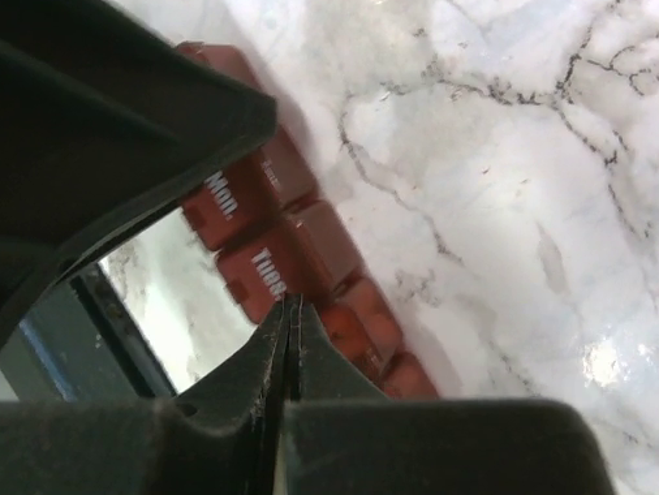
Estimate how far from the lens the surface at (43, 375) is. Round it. 31 cm
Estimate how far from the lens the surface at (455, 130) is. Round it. 14 cm
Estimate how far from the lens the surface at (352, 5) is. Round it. 14 cm
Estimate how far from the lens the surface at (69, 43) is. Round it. 11 cm
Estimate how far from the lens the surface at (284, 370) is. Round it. 9 cm
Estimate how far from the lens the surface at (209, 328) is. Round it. 22 cm
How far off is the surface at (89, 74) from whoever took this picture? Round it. 11 cm
